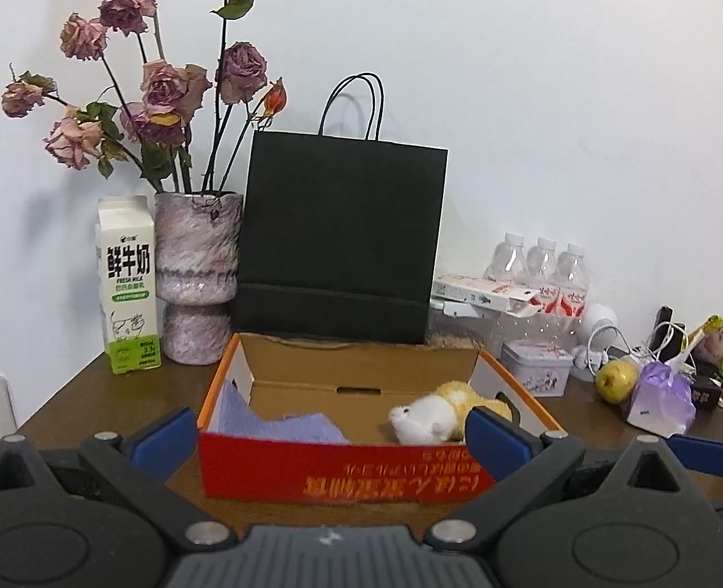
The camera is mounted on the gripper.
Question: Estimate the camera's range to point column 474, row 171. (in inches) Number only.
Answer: 24.9

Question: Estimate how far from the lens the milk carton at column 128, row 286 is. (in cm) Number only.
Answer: 47.8

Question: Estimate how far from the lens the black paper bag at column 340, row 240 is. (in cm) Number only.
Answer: 53.2

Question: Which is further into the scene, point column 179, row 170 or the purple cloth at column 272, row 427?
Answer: point column 179, row 170

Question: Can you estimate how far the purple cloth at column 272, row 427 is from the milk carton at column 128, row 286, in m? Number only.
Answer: 0.259

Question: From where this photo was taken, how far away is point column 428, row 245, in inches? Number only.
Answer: 21.0

